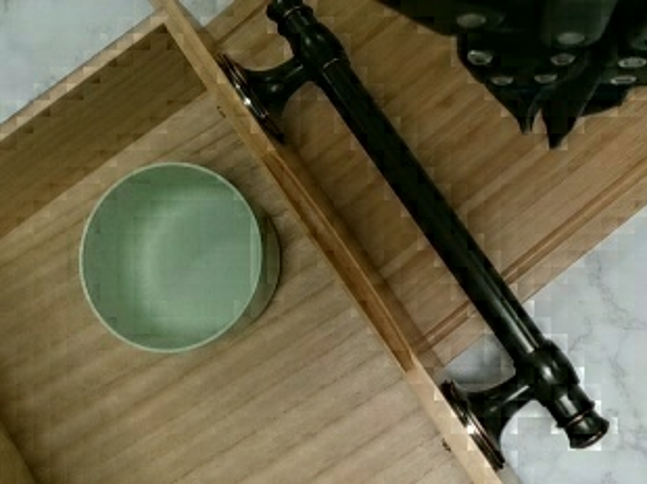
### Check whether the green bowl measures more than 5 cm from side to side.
yep

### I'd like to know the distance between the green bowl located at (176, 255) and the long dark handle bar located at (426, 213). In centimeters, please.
Just about 17.5 cm.

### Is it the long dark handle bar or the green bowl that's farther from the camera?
Looks like the green bowl.

